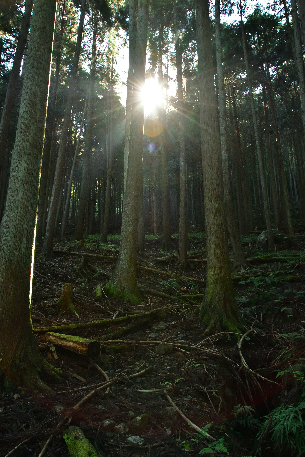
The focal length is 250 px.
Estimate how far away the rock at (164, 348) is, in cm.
423.8
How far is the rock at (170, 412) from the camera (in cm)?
262.9
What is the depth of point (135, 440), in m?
2.236
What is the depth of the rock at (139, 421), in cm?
241.0
